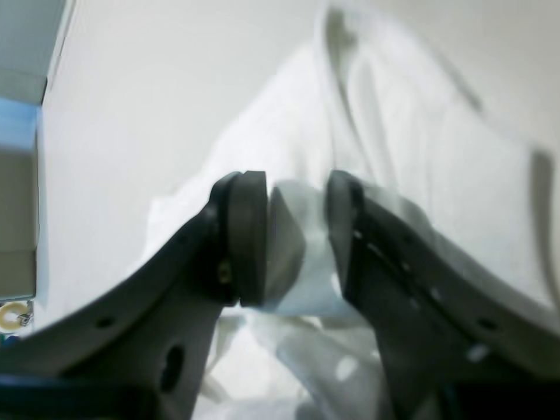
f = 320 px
depth reading for the spot at 514,244 - 7.8 centimetres
further back: the spot at 192,171 or the spot at 144,233 - the spot at 144,233
the spot at 195,56 to the spot at 207,58 straight line - 2.0 centimetres
measured depth of the spot at 389,71 - 11.2 centimetres
farther object (the spot at 280,76 | the spot at 207,58) - the spot at 207,58
the spot at 195,56 observed depth - 24.0 centimetres
